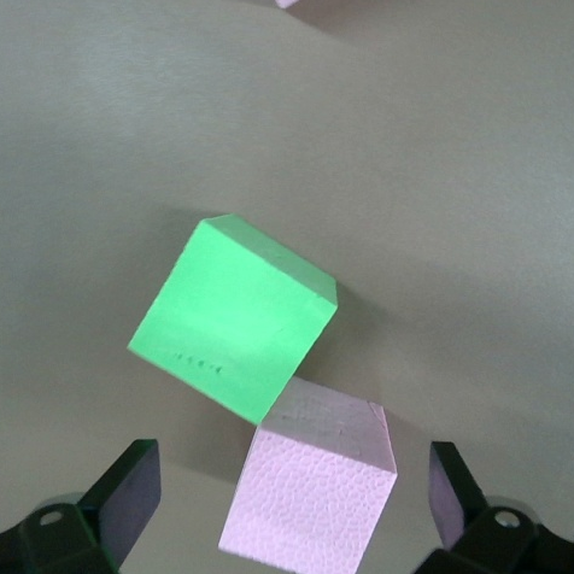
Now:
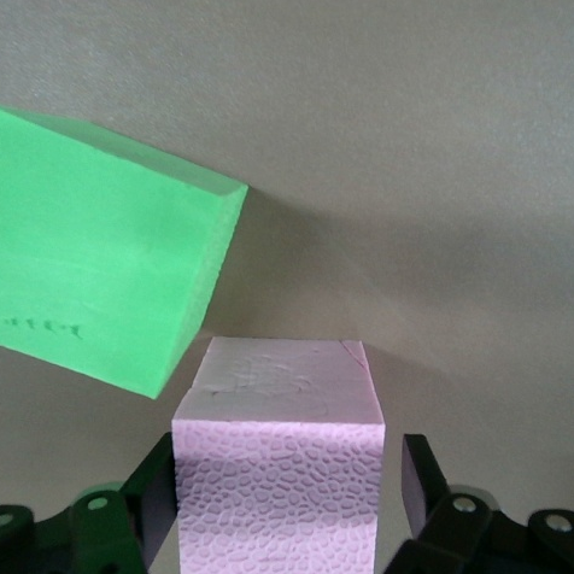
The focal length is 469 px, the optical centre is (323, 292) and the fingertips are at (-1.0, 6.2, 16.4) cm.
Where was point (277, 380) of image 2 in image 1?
[326, 420]
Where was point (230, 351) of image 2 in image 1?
[295, 388]
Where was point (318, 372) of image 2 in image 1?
[353, 422]
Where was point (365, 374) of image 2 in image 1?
[385, 434]
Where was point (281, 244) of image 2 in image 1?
[348, 324]
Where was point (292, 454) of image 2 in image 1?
[330, 476]
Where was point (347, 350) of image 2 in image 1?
[373, 410]
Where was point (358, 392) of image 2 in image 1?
[381, 446]
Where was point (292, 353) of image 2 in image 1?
[335, 402]
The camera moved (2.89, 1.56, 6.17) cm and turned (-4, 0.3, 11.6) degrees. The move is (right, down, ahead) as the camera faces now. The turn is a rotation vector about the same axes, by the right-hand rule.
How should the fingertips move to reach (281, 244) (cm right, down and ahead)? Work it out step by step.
In image 1: (348, 324)
Lens distortion: small
Without the rotation = (348, 324) rotated by (4, -0.3, -11.6) degrees = (348, 286)
Shift in x = 348 - 281 = 67 px
Pixels from centre = 348 - 323 = 25 px
Depth = (focal length * move right - pixels from centre * move ahead) / shift = (469 * 2.89 - 25 * 6.17) / 67 = (1355.41 - 154.25) / 67 = 1201.16 / 67 = 17.9 cm
Right of the camera = (x - centre x) * depth / focal length = (281 - 323) * 17.9 / 469 = -1.6 cm
Down from the camera = (y - centre y) * depth / focal length = (244 - 292) * 17.9 / 469 = -1.8 cm
From the fingertips = (right, down, depth) - fingertips = (-1.6, -1.8, 17.9) - (-1.0, 6.2, 16.4) = (-0.6, -8.0, 1.5) cm
Between the fingers? no
